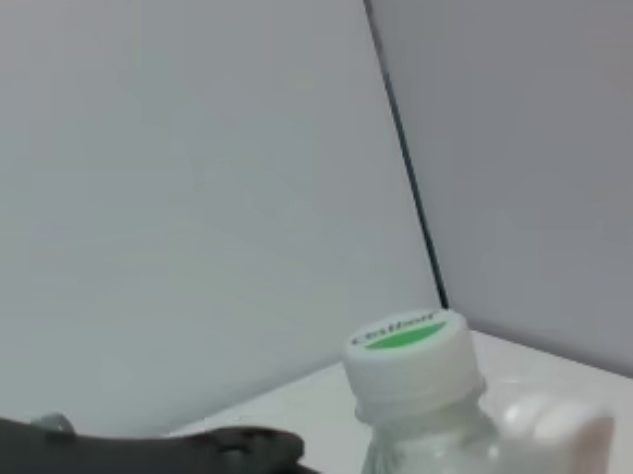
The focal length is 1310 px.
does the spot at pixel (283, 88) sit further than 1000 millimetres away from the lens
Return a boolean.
false
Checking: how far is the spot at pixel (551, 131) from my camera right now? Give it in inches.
Looks like 28 inches.
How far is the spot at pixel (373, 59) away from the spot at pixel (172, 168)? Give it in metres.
It's about 0.15 metres.
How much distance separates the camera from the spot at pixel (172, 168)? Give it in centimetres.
It's roughly 81 centimetres from the lens.
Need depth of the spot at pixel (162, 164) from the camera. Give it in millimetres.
Looks like 805 millimetres.
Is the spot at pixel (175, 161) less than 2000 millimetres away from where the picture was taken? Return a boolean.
true
